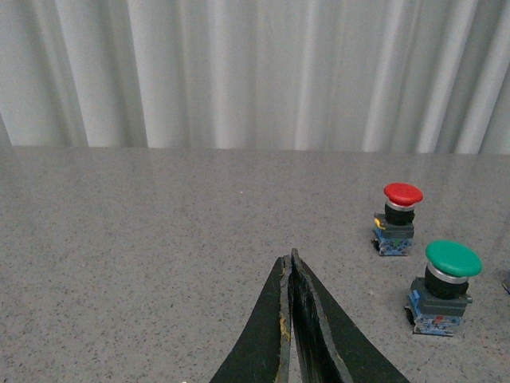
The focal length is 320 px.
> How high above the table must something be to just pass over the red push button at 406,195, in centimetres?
roughly 7.7 cm
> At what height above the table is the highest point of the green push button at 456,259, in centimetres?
roughly 7.6 cm
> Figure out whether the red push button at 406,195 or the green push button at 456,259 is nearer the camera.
the green push button
